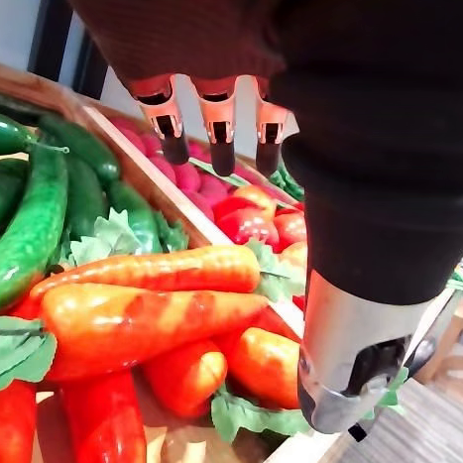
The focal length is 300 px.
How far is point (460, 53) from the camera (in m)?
0.044
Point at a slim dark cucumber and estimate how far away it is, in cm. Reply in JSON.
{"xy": [17, 262], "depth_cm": 14.9}
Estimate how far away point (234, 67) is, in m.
0.077
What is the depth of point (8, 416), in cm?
10.6
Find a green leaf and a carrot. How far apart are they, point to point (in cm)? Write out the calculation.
Green leaf: pixel (235, 413), depth ≈ 16.4 cm
Carrot: pixel (183, 376), depth ≈ 17.0 cm
Difference in the image plane ≈ 3.4 cm
Depth difference = 17.0 - 16.4 = 0.6 cm
Distance = √(difference in the image plane² + depth difference²) = √(3.4² + 0.6²) = 3.5 cm
